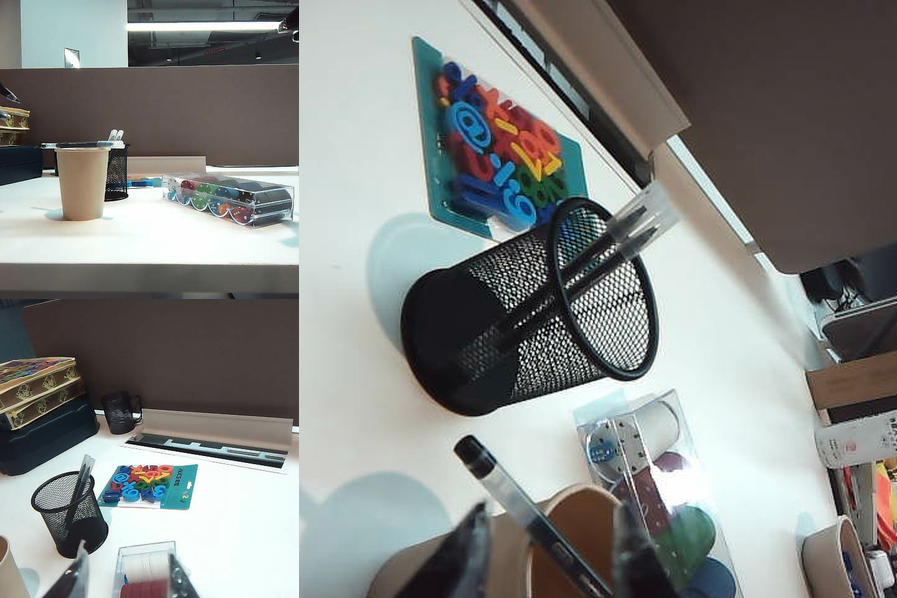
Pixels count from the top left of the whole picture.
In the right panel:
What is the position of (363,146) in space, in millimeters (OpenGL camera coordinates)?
(-121, 79, -297)

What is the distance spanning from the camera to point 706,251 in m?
0.73

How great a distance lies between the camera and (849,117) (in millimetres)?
678

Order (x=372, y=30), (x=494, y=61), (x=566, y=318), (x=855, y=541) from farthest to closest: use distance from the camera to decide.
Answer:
(x=855, y=541) > (x=494, y=61) > (x=372, y=30) > (x=566, y=318)

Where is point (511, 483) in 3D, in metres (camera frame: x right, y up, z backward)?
(-0.025, -0.054, -0.167)

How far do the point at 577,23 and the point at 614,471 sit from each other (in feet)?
1.37

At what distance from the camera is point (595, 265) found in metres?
0.28

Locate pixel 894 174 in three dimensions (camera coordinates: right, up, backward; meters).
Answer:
(0.400, 0.167, -0.759)

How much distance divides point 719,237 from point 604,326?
539 mm

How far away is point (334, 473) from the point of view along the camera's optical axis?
228 millimetres

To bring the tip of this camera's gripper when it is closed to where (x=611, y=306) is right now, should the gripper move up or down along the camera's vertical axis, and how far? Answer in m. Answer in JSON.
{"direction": "up", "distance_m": 0.034}

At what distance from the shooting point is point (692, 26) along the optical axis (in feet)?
1.92

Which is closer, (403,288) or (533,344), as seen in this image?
(533,344)

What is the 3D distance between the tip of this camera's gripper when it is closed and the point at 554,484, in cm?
25.4

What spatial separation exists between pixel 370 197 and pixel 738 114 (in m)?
0.51

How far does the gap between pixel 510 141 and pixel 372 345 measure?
0.19m

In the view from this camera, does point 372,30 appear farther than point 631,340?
Yes

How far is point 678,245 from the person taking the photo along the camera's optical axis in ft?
2.12

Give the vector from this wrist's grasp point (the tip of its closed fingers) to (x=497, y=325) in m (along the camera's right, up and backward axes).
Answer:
(-0.038, 0.026, -0.162)

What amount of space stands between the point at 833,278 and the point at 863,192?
52.5cm

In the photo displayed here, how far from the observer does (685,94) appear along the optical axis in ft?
2.15

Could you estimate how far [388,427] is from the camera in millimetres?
255

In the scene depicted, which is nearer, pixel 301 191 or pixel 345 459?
pixel 345 459

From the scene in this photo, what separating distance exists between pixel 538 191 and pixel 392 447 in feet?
0.70

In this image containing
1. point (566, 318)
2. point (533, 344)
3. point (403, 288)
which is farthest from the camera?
point (403, 288)

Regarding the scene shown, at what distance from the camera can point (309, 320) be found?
240 millimetres

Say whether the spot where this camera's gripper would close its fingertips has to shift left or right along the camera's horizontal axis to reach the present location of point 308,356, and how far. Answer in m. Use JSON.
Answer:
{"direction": "left", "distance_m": 0.111}
